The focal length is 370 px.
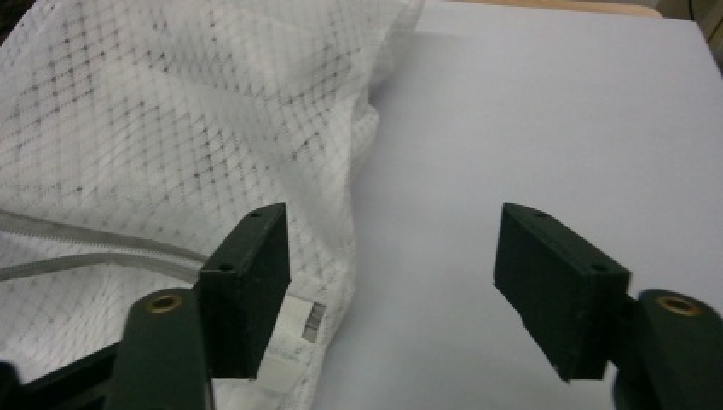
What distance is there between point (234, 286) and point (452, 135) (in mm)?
183

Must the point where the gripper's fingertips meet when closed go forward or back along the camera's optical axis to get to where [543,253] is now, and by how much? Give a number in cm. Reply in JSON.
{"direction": "back", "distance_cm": 3.6}

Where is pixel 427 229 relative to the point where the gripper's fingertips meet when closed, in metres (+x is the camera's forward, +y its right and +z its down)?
(0.063, 0.022, 0.005)

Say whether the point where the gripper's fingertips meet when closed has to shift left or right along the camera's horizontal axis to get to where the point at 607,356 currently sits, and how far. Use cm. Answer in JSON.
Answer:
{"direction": "right", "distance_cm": 3.6}

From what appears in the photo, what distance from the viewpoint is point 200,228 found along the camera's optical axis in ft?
0.587

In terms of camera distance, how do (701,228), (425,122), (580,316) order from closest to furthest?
(580,316), (701,228), (425,122)

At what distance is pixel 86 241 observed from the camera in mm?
179

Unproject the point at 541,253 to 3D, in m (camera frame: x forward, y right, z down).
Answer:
(0.078, 0.038, 0.010)

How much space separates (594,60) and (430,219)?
20.4cm

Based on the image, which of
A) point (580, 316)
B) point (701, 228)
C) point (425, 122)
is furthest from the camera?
point (425, 122)

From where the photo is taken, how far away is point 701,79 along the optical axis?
249 mm

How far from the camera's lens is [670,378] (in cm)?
4.8

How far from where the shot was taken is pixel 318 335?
0.143m

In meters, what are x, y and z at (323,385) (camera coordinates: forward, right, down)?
(0.131, -0.013, 0.064)

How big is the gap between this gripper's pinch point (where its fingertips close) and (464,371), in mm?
63

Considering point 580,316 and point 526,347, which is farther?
point 526,347

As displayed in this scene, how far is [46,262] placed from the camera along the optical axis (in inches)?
6.80

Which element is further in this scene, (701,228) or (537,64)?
(537,64)

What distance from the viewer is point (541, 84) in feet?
0.839

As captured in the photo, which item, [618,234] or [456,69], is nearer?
[618,234]

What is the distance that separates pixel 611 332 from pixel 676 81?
270 millimetres

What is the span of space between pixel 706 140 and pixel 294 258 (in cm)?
23.6

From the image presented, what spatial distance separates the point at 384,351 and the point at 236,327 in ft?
0.272

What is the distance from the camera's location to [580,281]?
66 mm

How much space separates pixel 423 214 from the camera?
0.182 metres

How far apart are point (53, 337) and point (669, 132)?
1.076 feet

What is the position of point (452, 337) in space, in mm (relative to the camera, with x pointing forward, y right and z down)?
(140, 35, 50)
